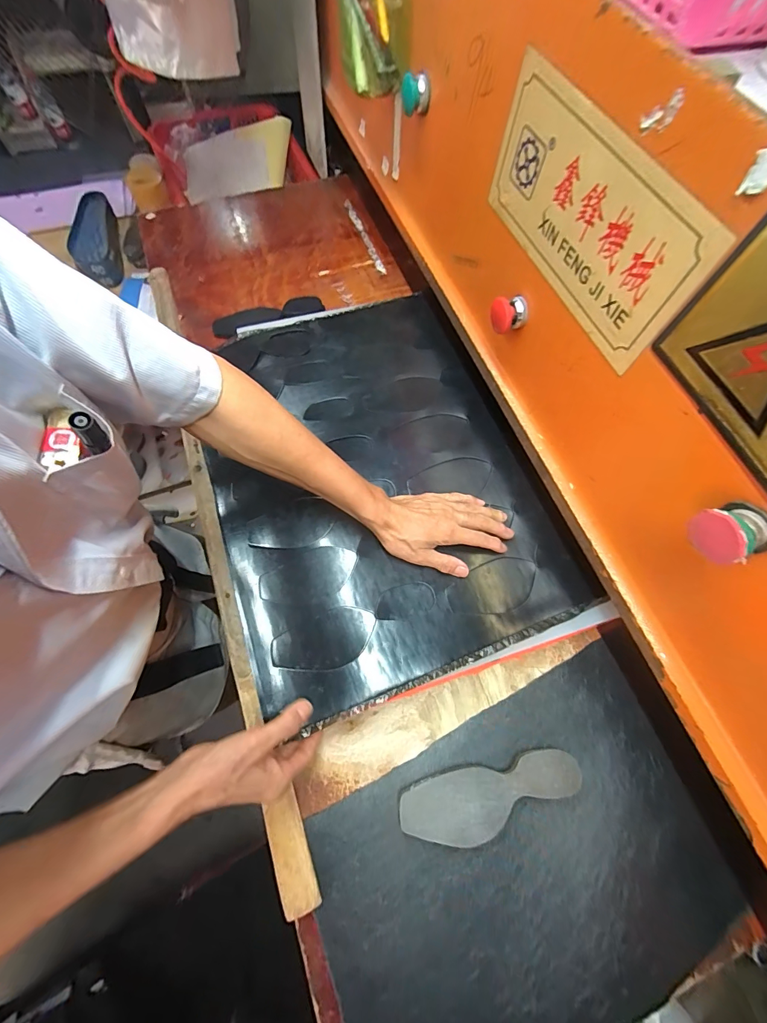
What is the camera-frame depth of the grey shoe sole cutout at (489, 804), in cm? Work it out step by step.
Edges: (400, 827), (582, 776)
True size across the line of sight ≈ 21.0 cm
Apparent size = √((582 - 400)² + (827 - 776)²) = 189 px
Focal length ≈ 390 px
Depth = focal length × true size / apparent size = 390 × 21.0 / 189 = 43.3 cm
